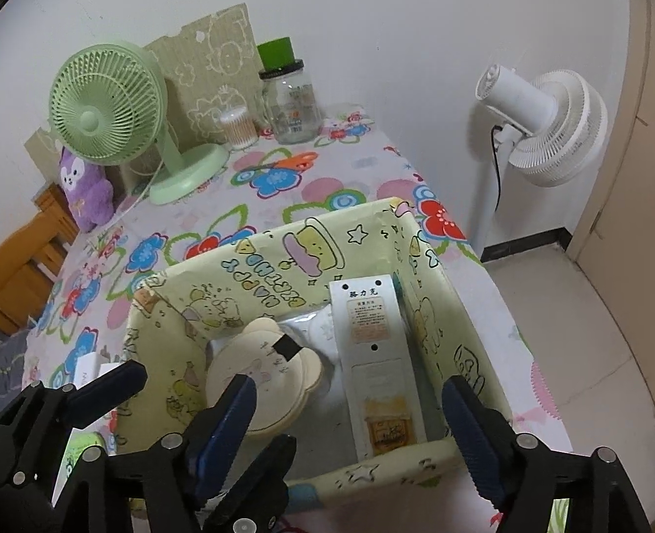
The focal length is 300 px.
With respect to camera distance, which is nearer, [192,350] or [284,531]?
[284,531]

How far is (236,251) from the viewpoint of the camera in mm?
191

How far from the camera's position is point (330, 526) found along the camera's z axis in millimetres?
146

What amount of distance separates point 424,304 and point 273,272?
0.340 ft

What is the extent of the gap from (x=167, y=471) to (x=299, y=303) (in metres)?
0.176

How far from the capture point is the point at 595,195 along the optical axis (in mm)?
779

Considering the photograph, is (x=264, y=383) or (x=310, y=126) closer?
(x=264, y=383)

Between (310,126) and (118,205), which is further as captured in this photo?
(118,205)

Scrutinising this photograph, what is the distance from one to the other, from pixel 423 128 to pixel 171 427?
2.412ft

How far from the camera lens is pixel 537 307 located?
36.82 inches

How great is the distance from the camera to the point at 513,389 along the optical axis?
17.8cm

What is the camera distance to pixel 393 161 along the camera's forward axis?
1.294 feet

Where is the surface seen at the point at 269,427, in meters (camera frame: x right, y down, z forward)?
(-0.036, 0.094, 0.158)

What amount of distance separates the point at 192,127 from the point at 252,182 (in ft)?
0.880

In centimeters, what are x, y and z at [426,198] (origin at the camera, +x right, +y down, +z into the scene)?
(11.3, -8.1, 33.3)

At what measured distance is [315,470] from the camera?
0.170 metres

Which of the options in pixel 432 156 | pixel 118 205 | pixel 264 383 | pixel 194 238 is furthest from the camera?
pixel 432 156

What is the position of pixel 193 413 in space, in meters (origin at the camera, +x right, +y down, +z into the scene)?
(-0.103, 0.106, 0.191)

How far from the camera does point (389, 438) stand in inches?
6.03

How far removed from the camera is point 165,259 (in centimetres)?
36.7

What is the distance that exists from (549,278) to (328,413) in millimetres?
1216

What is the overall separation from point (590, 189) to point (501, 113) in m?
0.757

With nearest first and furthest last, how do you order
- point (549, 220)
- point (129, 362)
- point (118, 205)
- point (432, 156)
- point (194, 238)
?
point (129, 362) → point (194, 238) → point (118, 205) → point (432, 156) → point (549, 220)
